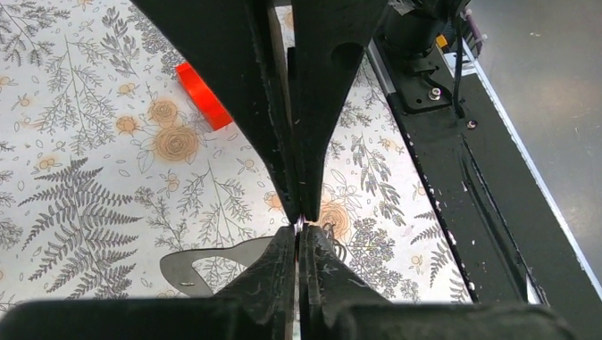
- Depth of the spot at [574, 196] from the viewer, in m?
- 0.403 m
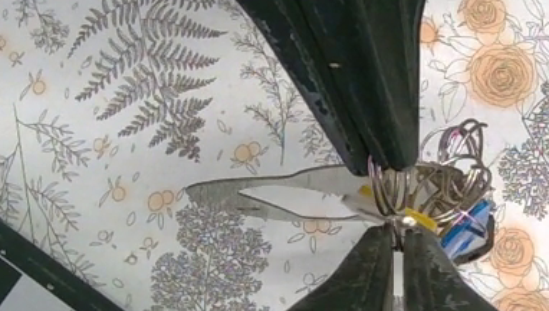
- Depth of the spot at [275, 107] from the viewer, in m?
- 0.389 m
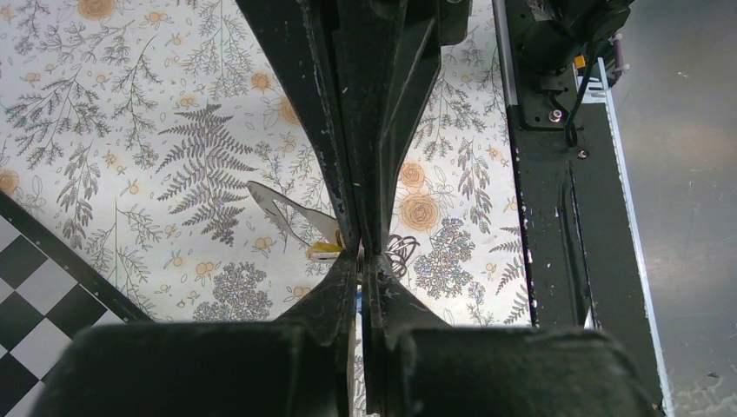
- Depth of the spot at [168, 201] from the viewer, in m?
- 0.372 m
